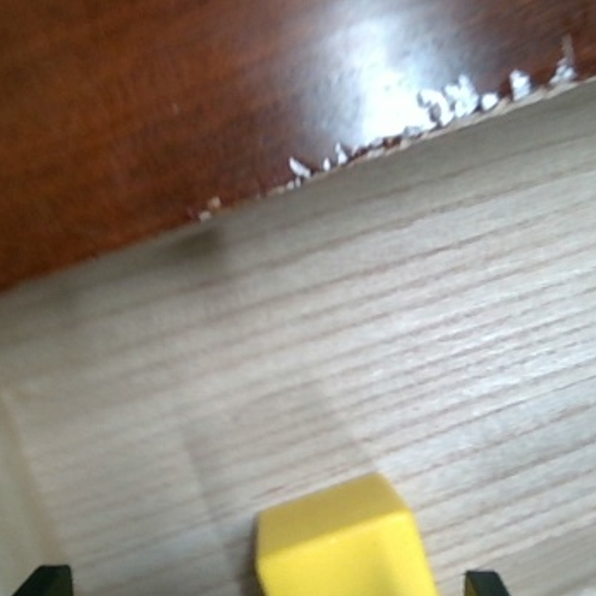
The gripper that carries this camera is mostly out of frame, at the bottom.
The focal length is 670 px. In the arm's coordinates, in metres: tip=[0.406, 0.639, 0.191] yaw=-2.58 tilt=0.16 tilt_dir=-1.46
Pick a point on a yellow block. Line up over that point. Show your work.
Yellow block: at (342, 565)
Spot straight below the gripper: (273, 535)
Error right in the picture: about 0.021 m
Error up in the picture: about -0.007 m
Picture right, in the arm's axes = (cos(yaw), sin(yaw)) = (cos(-2.58), sin(-2.58)) = (-0.846, -0.533)
Picture up, in the arm's axes = (-sin(yaw), cos(yaw)) = (0.533, -0.846)
Move = error right * picture right + error up * picture up = 0.021 * (-0.846, -0.533) + (-0.007) * (0.533, -0.846) = (-0.021, -0.005) m
New position = tip + move = (0.406, 0.639) + (-0.021, -0.005) = (0.385, 0.634) m
Length of the move = sqrt((-0.021)^2 + (-0.005)^2) = 0.022 m
Lined up already (within 0.02 m)? 0.022 >= 0.02, so no
